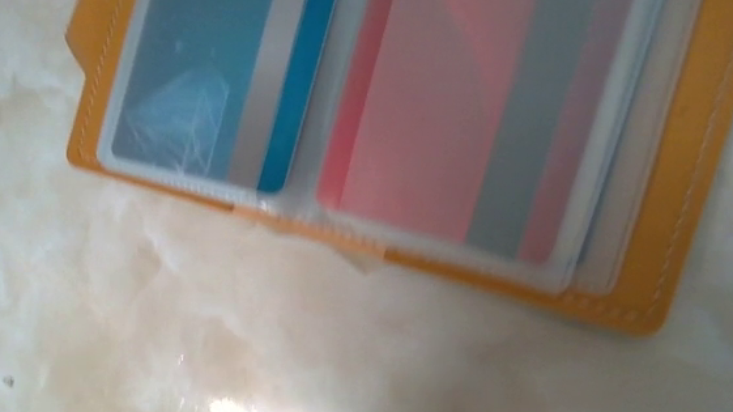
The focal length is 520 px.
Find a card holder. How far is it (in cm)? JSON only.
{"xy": [471, 147], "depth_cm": 11.7}
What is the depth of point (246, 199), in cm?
12.6
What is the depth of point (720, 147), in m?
0.097
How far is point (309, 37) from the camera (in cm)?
12.1
